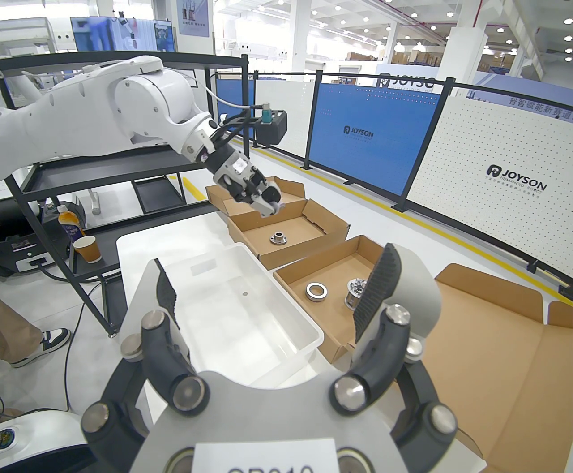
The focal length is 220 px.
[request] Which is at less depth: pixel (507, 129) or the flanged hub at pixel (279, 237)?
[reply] the flanged hub at pixel (279, 237)
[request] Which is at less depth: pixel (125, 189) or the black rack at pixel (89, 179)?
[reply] the black rack at pixel (89, 179)
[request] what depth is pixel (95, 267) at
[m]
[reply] around 0.772 m
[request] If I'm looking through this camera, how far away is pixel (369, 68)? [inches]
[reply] around 162.5 in
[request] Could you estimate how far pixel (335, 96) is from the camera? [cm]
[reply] around 207.3 cm
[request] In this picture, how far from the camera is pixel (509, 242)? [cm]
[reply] around 144.7 cm
